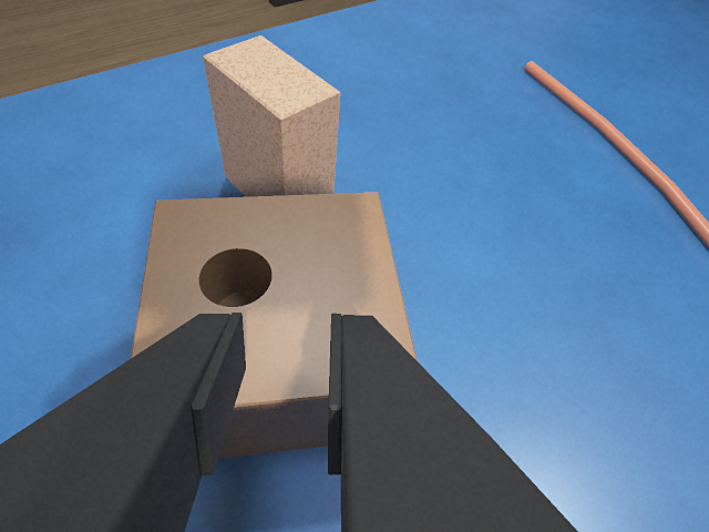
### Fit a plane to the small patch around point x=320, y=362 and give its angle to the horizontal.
0 deg

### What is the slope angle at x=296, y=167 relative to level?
90 deg

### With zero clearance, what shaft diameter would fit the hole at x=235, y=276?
2cm

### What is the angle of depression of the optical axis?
53 deg

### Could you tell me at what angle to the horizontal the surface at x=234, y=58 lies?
0 deg

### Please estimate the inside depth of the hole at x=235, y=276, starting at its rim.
2cm

